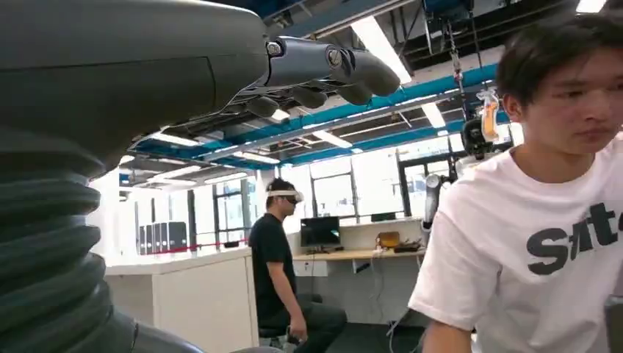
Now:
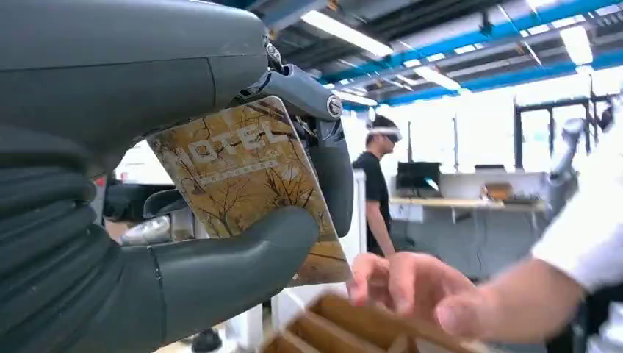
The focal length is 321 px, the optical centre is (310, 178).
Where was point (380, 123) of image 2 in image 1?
[278, 186]
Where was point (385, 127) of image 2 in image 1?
[283, 190]
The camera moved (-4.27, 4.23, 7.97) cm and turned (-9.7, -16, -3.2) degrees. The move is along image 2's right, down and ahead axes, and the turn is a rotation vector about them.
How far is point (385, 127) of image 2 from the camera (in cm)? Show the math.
In image 1: (283, 190)
Lens distortion: small
Corrected for the turn = (283, 190) rotated by (9.7, 16, 3.2) degrees = (375, 136)
Parallax in x = 375 - 385 = -10 px
Pixels from centre = 375 - 310 = 65 px
Depth = (focal length * move right - pixels from centre * move ahead) / parallax = (321 * (-4.27) - 65 * 7.97) / (-10) = (-1370.67 - 518.05) / (-10) = -1888.72 / (-10) = 188.9 cm
